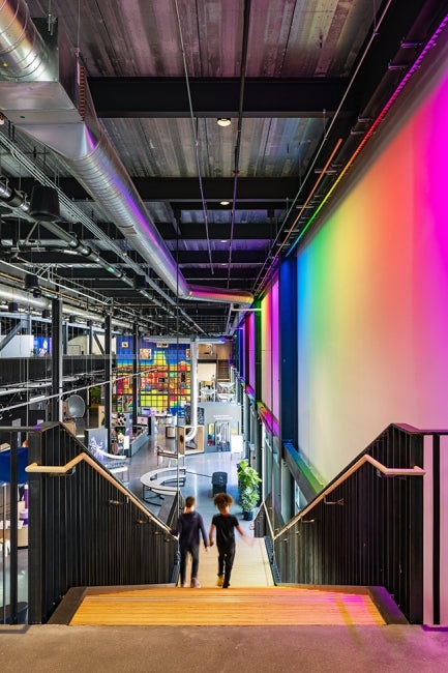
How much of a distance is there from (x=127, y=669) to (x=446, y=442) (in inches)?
87.7

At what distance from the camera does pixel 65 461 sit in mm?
2492

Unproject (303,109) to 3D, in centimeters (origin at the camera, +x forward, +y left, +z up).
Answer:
(382, -69, 197)

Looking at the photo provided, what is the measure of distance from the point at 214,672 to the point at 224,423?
20847mm

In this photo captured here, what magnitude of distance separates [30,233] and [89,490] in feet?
18.6

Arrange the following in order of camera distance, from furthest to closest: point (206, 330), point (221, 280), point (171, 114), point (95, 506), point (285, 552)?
point (206, 330), point (221, 280), point (285, 552), point (171, 114), point (95, 506)

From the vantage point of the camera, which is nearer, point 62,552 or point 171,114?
point 62,552

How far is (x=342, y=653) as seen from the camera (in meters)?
1.91

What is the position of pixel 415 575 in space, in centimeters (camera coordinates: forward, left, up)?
(221, -96, -120)

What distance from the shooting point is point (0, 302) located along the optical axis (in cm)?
1312

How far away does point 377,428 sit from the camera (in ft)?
13.1

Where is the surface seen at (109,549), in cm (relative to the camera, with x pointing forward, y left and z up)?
(332, 87, -160)

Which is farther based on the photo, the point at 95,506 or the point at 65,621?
the point at 95,506

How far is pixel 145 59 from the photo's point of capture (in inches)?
140

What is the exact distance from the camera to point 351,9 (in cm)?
307

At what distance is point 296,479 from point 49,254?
6.86 meters

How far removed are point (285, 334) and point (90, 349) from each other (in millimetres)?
13908

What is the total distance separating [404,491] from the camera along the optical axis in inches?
93.4

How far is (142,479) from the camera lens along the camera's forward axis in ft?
47.8

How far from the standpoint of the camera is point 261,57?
11.6 ft

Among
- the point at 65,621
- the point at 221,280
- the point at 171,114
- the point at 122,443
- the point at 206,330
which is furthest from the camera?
the point at 206,330

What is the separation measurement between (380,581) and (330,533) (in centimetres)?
149
